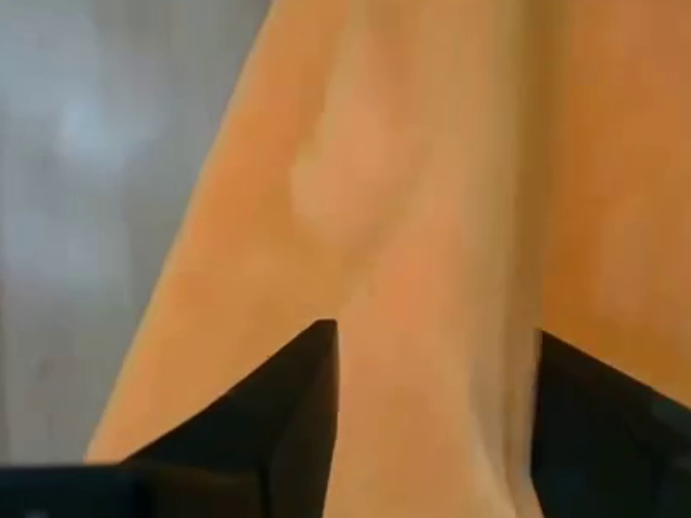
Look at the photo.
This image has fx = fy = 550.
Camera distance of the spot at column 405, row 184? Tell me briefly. The range from the camera to the spot at column 405, row 184 is 18.6 centimeters.
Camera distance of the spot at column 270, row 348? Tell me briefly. The range from the camera to the spot at column 270, row 348 is 20.0 centimeters.
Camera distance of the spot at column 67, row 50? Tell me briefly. The range from the camera to the spot at column 67, row 50 is 32.1 centimeters.
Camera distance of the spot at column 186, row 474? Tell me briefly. The range from the camera to the spot at column 186, row 474 is 3.9 centimeters.
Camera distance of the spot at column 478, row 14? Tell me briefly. The range from the camera to the spot at column 478, row 14 is 18.5 centimeters.
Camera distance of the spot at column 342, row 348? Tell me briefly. The range from the camera to the spot at column 342, row 348 is 18.5 centimeters.
